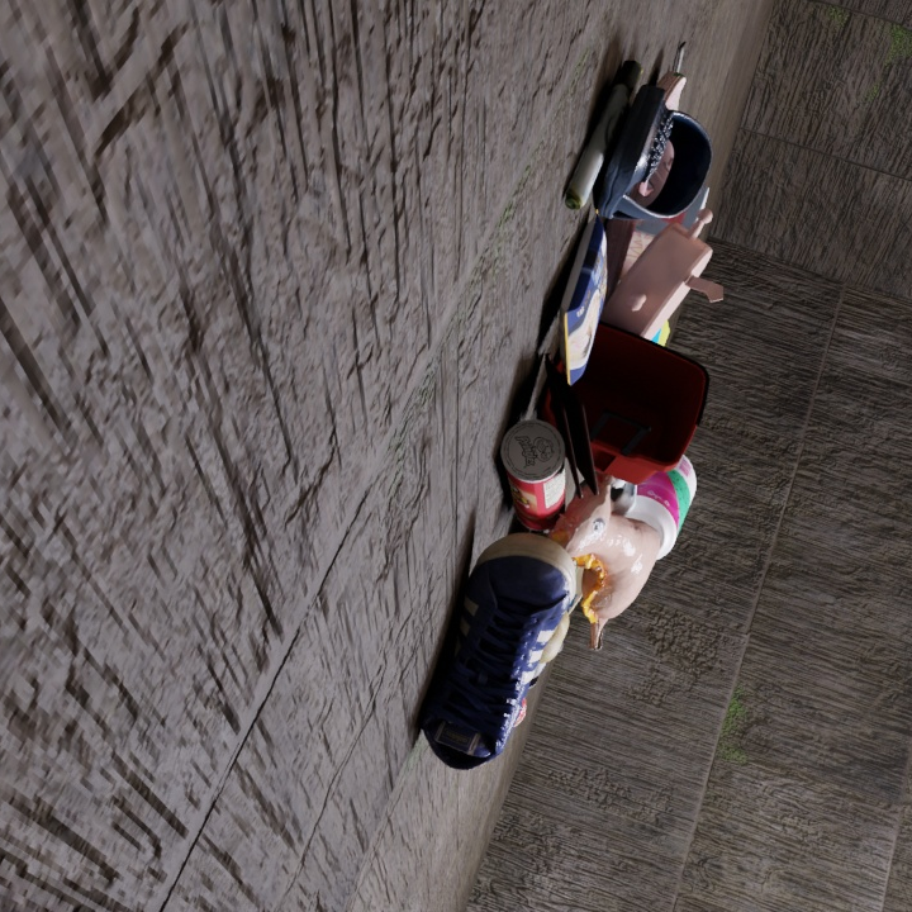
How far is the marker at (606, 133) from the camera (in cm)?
87.1
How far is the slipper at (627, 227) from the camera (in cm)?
114.8
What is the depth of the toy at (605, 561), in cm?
119.3
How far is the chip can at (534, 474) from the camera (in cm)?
103.4
